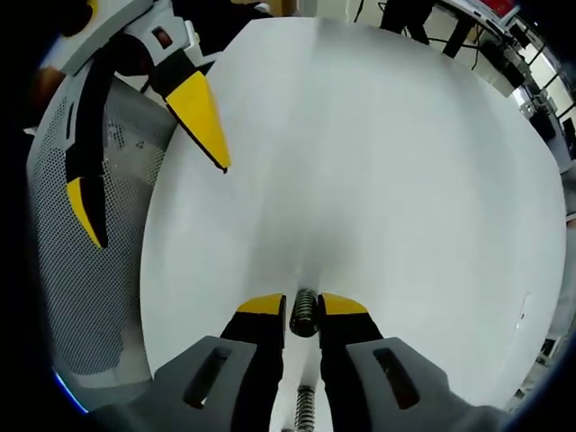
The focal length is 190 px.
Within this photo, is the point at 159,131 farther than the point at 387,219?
Yes

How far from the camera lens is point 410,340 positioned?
4.71 inches

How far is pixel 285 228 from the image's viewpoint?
14.4 cm

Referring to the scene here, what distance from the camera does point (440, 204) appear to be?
13.9 cm

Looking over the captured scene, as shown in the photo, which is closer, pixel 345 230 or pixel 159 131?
pixel 345 230

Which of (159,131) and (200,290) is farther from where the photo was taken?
(159,131)

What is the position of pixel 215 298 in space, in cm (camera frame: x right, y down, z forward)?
(-6.6, 7.0, 13.7)

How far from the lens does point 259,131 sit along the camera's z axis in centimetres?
16.1

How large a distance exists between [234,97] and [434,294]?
277 mm

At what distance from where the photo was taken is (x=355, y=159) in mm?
151

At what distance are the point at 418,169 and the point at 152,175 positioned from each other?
283 millimetres

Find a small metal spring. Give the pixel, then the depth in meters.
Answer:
(303, 315), 0.098 meters

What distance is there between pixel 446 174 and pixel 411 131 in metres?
0.055

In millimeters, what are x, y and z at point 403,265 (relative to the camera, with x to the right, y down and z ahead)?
(87, 42, 133)

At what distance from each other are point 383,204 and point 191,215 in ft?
0.536

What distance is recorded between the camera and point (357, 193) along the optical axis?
0.146 meters

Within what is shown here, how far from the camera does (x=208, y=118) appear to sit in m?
0.072

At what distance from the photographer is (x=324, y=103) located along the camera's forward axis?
163 mm
